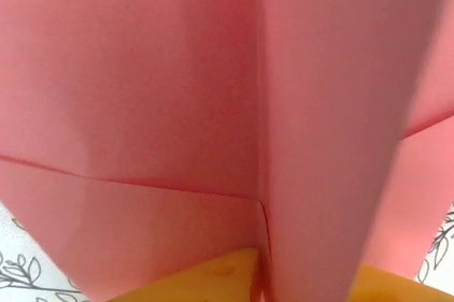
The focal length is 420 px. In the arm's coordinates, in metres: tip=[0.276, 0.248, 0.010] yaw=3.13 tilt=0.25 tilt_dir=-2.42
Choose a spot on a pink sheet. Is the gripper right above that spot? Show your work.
Pink sheet: pixel (210, 58)
Where the gripper would land: (274, 264)
Gap right in the picture ≈ -0.013 m
Gap up in the picture ≈ 0.047 m
Picture right, in the arm's axes = (cos(yaw), sin(yaw)) = (cos(3.13), sin(3.13)) = (-1.000, 0.012)
Picture up, in the arm's axes = (-sin(yaw), cos(yaw)) = (-0.012, -1.000)
Move = gap right * picture right + gap up * picture up = -0.013 * (-1.000, 0.012) + 0.047 * (-0.012, -1.000) = (0.012, -0.047) m
Goal = tip + move = (0.276, 0.248) + (0.012, -0.047) = (0.288, 0.201) m
Length of the move = sqrt(0.012^2 + (-0.047)^2) = 0.049 m
Lined up (within 0.02 m)? 0.049 >= 0.02, so no
